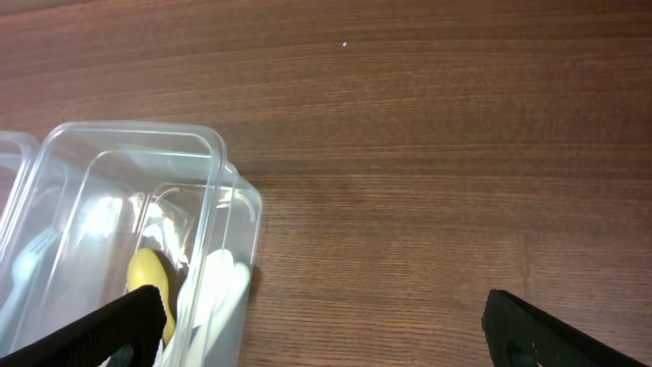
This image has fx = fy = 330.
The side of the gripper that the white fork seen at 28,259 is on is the left.
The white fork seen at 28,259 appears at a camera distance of 8 in.
